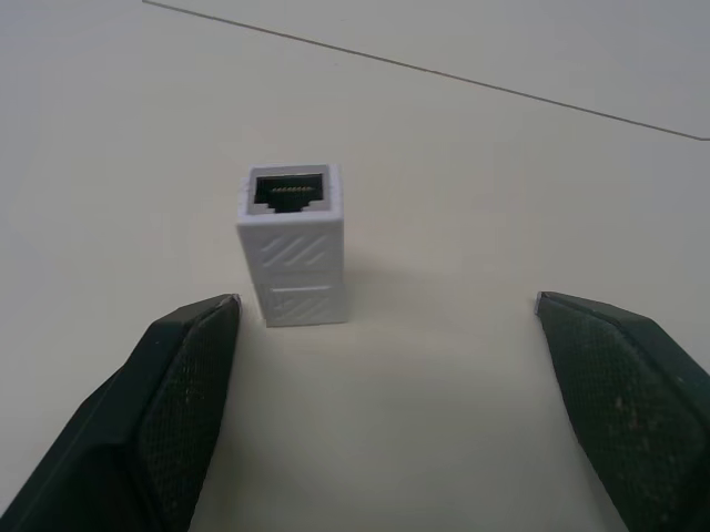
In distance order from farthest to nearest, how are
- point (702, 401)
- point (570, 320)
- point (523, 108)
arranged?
point (523, 108), point (570, 320), point (702, 401)

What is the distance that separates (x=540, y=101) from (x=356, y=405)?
0.133 m

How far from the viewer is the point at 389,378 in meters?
0.095

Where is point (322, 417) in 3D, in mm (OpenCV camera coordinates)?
(-7, 31, 90)

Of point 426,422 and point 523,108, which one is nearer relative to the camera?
point 426,422

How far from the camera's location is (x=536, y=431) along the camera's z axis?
0.089 meters

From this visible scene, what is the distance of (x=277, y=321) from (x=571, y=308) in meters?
0.061

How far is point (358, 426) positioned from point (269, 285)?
0.034 m

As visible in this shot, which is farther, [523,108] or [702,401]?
[523,108]

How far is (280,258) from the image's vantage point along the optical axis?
8.5 cm

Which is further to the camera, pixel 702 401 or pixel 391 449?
pixel 391 449

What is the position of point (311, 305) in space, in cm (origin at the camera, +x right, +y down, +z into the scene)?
(-1.0, 0.8, 9.5)

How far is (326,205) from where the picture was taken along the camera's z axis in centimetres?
8.1

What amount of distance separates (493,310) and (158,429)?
0.075 m

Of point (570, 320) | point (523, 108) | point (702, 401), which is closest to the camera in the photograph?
point (702, 401)

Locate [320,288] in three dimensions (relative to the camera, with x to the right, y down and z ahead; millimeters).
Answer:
(-7, 4, 92)

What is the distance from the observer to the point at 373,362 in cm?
9.7

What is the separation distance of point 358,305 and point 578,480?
0.188 ft

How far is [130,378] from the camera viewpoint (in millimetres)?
61

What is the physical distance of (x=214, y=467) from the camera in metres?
0.083

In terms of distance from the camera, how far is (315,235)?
0.081 metres

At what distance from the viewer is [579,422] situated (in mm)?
79
